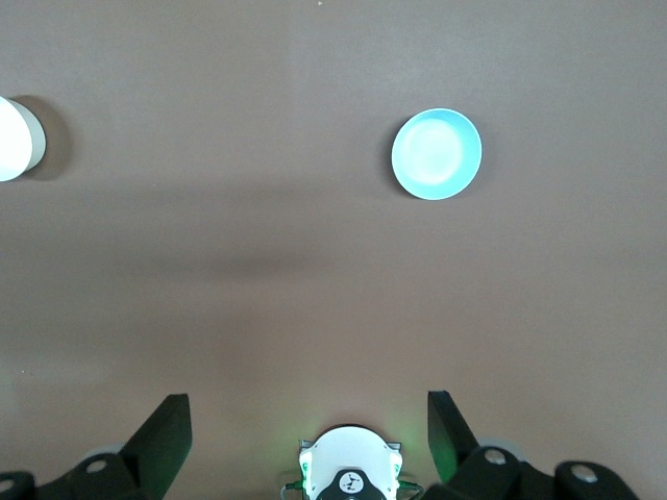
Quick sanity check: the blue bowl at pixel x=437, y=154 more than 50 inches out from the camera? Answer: Nope.
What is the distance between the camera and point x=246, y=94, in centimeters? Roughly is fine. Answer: Maybe 56 centimeters.
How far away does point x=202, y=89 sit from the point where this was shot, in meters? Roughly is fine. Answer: Close to 0.56 meters.
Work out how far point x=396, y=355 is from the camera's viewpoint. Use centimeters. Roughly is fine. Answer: The camera is 68 centimeters from point x=396, y=355.
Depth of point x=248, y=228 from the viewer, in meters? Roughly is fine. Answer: It's 0.62 meters away.
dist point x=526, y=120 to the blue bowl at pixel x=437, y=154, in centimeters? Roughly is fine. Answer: I get 13 centimeters.
